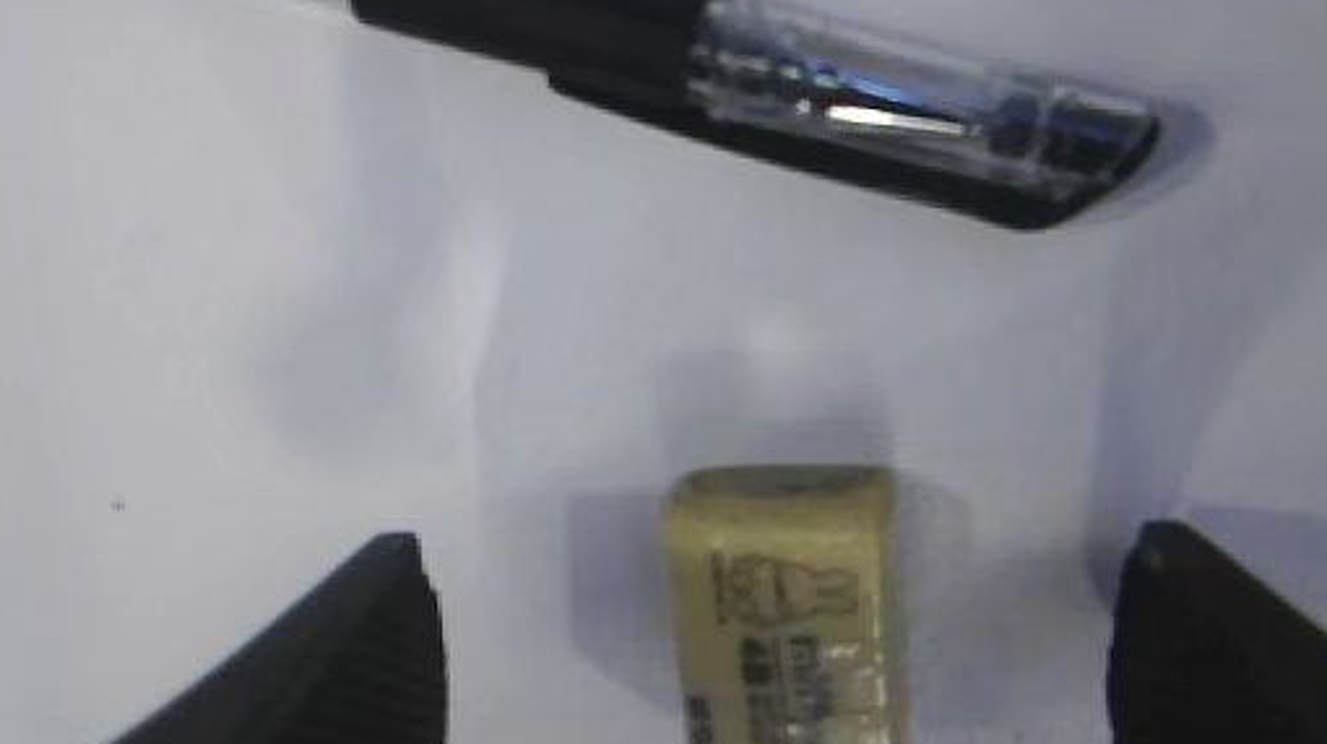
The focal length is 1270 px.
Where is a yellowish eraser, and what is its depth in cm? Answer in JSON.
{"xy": [784, 594], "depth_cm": 11.9}
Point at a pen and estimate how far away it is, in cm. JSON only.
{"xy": [779, 84], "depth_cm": 10.7}
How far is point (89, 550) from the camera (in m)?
0.147
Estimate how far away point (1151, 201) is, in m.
0.113
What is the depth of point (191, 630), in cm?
14.8
